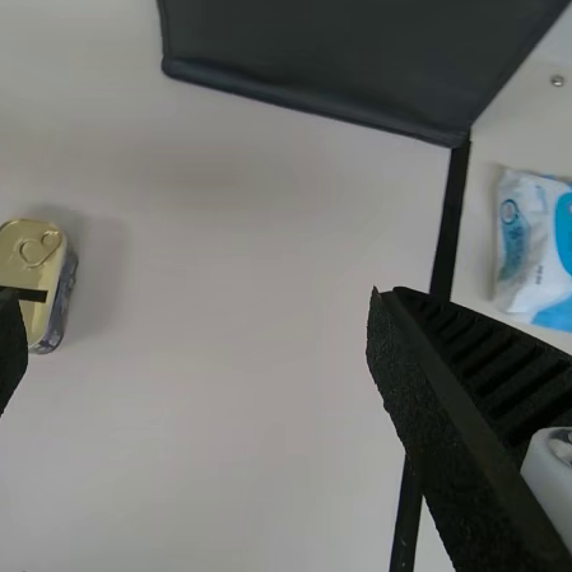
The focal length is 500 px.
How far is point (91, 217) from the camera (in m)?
0.44
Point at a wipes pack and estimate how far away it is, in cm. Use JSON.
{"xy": [553, 280], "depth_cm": 38.0}
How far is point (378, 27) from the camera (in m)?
0.38
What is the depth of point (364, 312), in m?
0.42
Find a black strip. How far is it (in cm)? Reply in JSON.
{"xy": [408, 514], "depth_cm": 37.7}
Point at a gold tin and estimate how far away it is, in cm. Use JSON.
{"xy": [32, 261], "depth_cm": 38.2}
